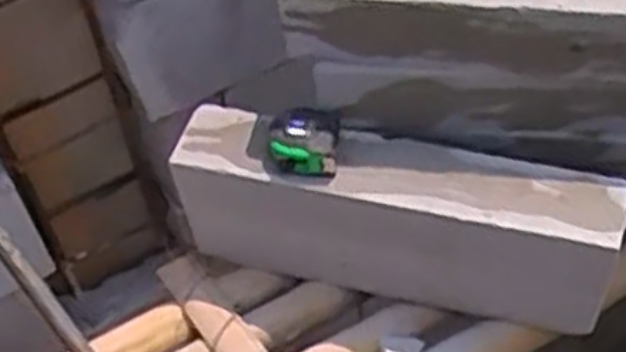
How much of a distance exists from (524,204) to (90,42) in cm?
66.9

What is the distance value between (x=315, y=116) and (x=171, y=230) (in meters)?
0.614

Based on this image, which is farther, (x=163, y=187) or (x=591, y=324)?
(x=163, y=187)

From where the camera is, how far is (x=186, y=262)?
4.587 ft

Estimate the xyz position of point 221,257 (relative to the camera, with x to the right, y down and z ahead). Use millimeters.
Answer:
(-121, 109, 1374)

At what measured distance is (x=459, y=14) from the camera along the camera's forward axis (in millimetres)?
1105

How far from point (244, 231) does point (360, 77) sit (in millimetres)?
265

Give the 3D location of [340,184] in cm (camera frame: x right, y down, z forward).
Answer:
(3.2, 1.0, 119.1)

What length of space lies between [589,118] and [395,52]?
246 millimetres

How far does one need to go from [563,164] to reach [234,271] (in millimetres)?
465

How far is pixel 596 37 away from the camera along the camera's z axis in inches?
42.71

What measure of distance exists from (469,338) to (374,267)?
158mm

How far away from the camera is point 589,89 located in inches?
45.27

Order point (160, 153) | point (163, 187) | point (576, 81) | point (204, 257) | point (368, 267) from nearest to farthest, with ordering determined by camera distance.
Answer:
point (576, 81) < point (368, 267) < point (204, 257) < point (160, 153) < point (163, 187)

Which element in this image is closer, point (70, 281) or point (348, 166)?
point (348, 166)

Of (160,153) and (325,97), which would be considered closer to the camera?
(325,97)

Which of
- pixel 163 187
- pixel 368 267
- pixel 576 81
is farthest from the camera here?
pixel 163 187

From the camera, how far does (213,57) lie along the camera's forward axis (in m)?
1.459

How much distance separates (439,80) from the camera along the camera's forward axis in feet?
3.849

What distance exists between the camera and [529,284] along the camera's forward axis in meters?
1.186

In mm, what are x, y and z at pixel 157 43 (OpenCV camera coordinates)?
(-208, -178, 1399)

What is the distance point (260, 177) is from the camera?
1232mm

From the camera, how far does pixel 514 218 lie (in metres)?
1.138
